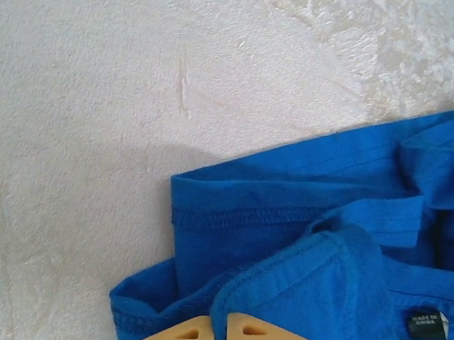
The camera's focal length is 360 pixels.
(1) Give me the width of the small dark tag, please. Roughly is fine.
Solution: The small dark tag: about 13 mm.
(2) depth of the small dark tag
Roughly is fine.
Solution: Roughly 168 mm.
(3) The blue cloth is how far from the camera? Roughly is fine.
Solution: Around 139 mm.
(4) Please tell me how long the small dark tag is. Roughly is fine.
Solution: About 19 mm, I think.
